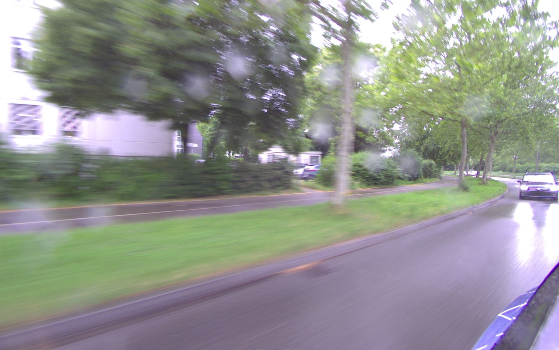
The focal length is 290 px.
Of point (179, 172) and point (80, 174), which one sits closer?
point (80, 174)

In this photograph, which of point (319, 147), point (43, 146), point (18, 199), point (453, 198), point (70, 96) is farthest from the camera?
point (319, 147)

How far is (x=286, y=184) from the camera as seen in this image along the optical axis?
1704 centimetres

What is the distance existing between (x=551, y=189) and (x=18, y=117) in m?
32.4

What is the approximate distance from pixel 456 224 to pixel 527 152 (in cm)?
9054

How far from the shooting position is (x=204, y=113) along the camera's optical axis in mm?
12194

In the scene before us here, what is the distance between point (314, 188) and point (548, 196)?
44.8 feet

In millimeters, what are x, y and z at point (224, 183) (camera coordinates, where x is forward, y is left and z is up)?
(13819, 2432, -562)

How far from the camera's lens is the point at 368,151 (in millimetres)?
25137

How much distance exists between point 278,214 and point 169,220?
3.16m

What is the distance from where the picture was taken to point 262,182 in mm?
15633

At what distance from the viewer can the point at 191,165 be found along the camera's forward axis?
42.1 ft

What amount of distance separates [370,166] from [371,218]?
640 inches

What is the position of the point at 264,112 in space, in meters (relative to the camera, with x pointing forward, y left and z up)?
(16.26, 0.66, 3.22)

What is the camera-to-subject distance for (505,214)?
10.8m

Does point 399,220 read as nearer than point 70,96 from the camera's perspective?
Yes

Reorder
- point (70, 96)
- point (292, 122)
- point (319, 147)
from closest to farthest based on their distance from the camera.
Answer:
1. point (70, 96)
2. point (292, 122)
3. point (319, 147)

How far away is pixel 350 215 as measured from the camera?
871 cm

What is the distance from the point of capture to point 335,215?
8.36 meters

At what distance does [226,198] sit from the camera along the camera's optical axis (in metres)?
12.8

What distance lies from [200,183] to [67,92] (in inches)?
286

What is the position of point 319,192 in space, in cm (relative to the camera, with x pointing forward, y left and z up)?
(1660, -249, -118)

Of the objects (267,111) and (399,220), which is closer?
(399,220)
